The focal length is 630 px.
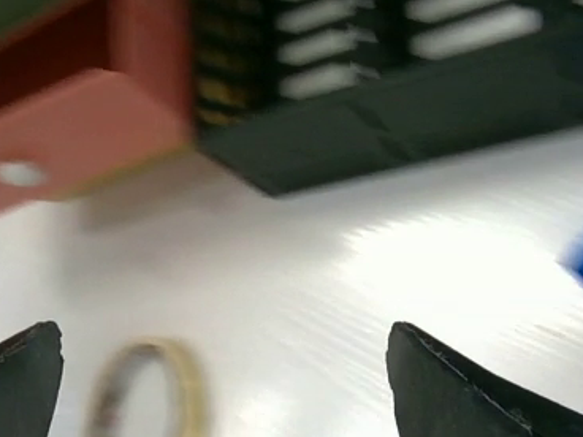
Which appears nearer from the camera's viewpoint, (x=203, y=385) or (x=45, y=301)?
(x=203, y=385)

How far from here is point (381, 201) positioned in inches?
13.62

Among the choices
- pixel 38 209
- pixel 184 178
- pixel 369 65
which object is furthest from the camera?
pixel 38 209

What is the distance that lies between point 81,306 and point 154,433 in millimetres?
110

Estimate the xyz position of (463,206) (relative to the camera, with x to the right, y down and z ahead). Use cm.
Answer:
(8.7, -0.6, 32.5)

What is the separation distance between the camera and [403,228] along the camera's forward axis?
33.5cm

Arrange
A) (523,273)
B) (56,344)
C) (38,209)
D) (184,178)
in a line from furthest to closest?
(38,209)
(184,178)
(523,273)
(56,344)

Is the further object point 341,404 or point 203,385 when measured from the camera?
point 203,385

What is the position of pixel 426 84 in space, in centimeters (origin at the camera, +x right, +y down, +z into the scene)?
(5.6, -5.5, 26.8)

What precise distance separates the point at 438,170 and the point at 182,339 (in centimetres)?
17.9

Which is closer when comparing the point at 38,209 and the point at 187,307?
the point at 187,307

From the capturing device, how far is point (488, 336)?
0.983ft

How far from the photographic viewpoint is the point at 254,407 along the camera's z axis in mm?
341

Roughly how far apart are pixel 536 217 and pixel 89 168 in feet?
0.751

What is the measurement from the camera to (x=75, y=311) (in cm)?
42.3

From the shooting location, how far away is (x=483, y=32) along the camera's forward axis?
1.134 feet

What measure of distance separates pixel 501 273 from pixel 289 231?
120mm

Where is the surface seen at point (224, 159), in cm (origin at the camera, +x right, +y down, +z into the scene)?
(-3.6, -3.1, 32.9)

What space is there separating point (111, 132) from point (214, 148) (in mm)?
51

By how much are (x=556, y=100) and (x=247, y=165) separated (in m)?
0.151

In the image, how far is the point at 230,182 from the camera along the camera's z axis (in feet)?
1.297

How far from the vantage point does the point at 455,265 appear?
12.49 inches

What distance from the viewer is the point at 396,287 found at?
12.87 inches
